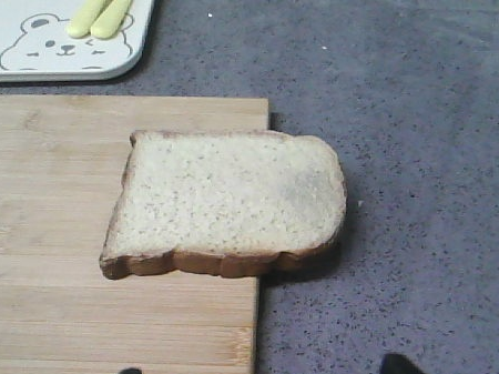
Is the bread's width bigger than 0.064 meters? yes
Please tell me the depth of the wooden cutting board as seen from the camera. 0.297 meters
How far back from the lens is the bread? 0.323 meters
